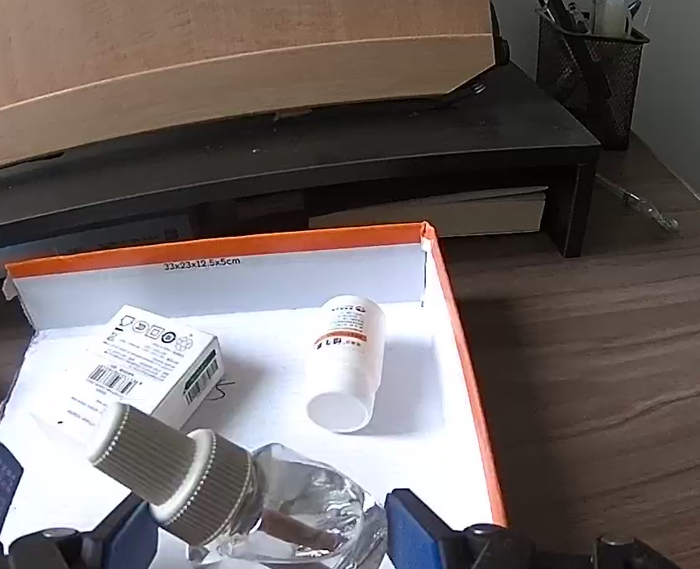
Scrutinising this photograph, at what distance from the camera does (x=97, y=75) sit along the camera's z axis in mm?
317

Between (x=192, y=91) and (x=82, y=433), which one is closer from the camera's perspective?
(x=82, y=433)

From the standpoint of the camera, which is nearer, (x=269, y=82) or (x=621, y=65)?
(x=269, y=82)

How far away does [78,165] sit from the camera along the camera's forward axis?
32.1cm

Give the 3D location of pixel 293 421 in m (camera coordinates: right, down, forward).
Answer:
(-0.025, 0.061, 0.266)

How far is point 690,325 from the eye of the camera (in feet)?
1.017

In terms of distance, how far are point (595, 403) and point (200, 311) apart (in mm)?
208

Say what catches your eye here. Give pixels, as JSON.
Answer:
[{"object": "mesh pen holder", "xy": [591, 63]}, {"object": "clear glass bottle", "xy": [305, 521]}]

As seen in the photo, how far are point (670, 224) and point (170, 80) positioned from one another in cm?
33.0

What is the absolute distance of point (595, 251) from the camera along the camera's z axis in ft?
1.185

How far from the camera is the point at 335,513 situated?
0.125 meters

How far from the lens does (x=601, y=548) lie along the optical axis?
84mm

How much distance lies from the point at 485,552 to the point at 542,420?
0.195 meters

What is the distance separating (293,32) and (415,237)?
0.138 meters

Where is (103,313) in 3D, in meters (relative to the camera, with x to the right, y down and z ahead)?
(-0.135, 0.014, 0.315)

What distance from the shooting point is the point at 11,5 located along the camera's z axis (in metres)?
0.290

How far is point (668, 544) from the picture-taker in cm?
21.2

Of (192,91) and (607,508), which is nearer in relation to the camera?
(607,508)
